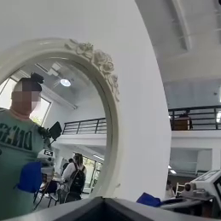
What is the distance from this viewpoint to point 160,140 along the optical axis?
1.182 m

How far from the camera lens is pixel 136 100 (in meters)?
0.767

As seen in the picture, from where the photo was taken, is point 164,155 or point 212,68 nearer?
point 164,155

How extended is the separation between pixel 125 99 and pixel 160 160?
2.877 ft

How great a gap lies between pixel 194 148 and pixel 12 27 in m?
4.290

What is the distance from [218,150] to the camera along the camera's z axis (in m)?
2.843

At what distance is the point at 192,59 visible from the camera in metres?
4.740

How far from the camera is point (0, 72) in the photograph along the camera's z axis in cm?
20.9

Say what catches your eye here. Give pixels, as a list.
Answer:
- mirror [42, 148]

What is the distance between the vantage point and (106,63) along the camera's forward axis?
0.484 m

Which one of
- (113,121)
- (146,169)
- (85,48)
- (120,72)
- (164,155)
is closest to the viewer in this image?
(85,48)

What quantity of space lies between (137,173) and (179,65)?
17.934ft

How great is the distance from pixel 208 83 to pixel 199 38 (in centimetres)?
179.8

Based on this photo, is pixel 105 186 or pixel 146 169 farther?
pixel 146 169

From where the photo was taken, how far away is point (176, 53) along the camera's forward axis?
188.03 inches

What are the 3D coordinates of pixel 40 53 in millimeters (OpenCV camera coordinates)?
(-170, -148, 291)

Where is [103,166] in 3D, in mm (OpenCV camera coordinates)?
(-26, 225, 489)

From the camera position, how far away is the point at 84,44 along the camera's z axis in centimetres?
41.1
